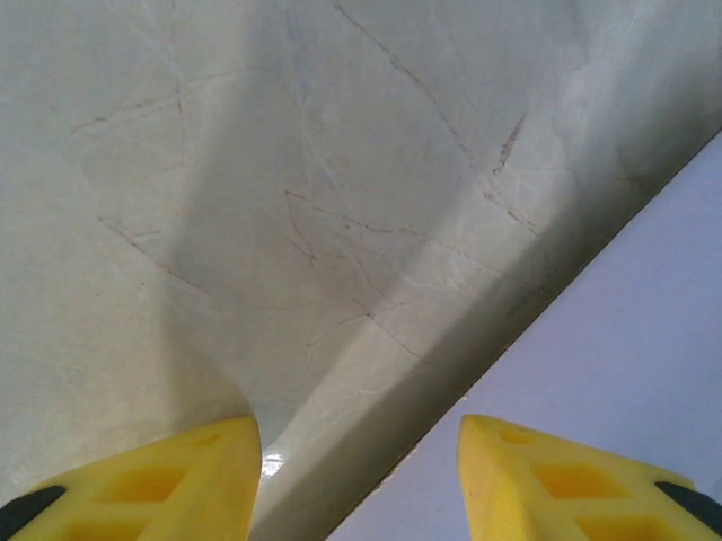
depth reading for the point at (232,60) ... 67 mm
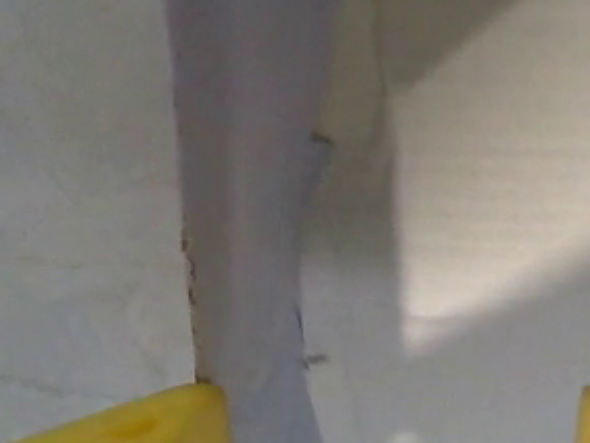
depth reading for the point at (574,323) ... 162 mm
